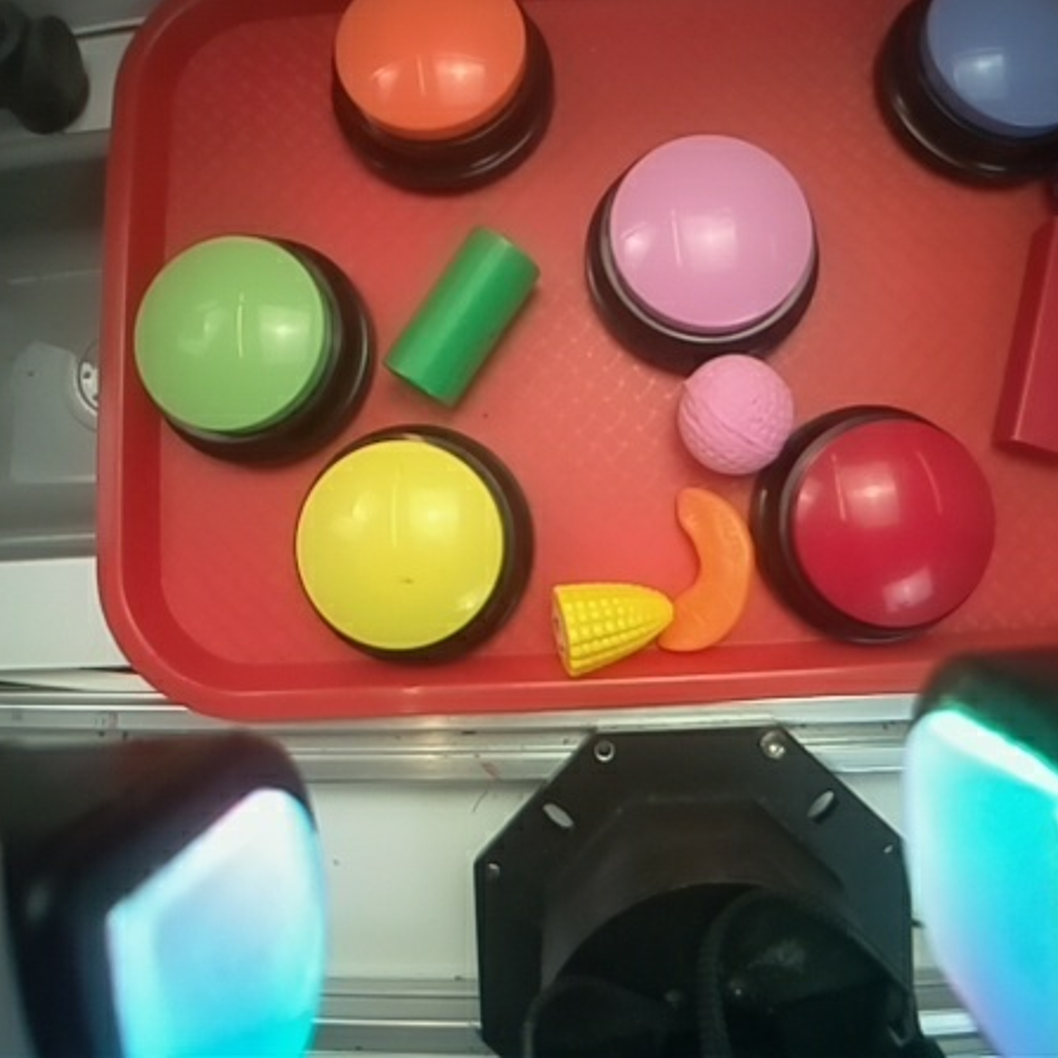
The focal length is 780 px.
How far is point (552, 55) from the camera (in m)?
0.311
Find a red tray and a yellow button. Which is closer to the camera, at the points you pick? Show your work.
Red tray: at (159, 609), depth ~ 28.7 cm
Yellow button: at (403, 545), depth ~ 25.7 cm
Compare the depths: 25.7 < 28.7
Closer to the camera: yellow button
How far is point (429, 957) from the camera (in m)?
0.285
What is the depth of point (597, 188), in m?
0.306
